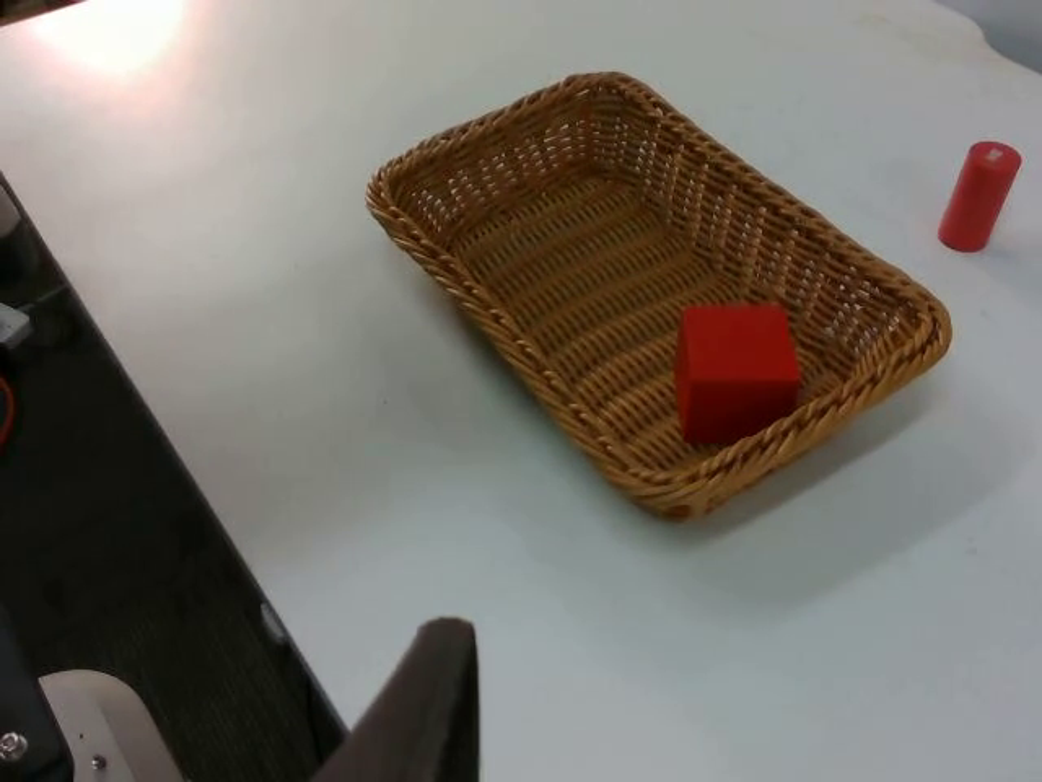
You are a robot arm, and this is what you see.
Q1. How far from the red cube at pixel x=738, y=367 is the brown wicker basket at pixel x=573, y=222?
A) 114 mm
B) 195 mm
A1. B

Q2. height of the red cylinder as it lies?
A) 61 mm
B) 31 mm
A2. A

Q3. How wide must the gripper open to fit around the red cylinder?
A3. 29 mm

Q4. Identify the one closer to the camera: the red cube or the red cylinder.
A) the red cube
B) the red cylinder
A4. A

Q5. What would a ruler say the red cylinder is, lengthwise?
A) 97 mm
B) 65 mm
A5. B

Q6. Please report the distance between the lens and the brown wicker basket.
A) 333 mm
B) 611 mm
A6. B

